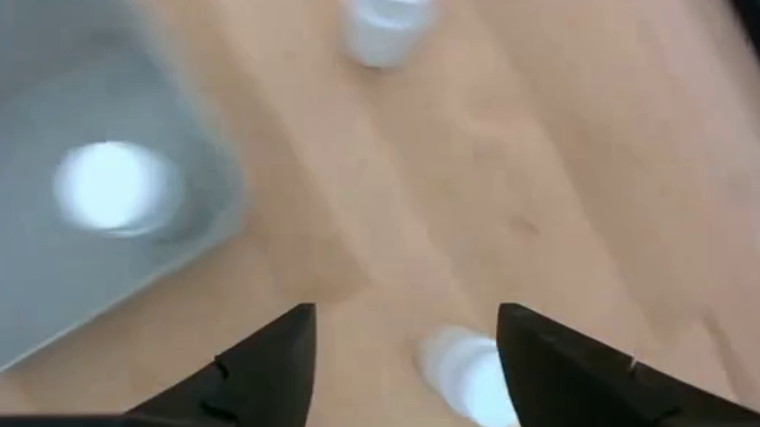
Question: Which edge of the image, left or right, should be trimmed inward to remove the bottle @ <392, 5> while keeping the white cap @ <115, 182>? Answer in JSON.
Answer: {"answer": "right"}

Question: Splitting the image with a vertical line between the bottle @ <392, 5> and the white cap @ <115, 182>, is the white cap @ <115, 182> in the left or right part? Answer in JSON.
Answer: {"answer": "left"}

